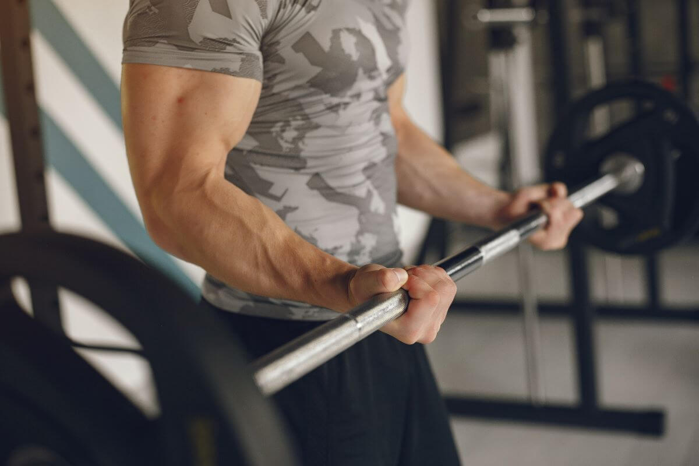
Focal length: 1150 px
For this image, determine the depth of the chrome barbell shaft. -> 1.63 m
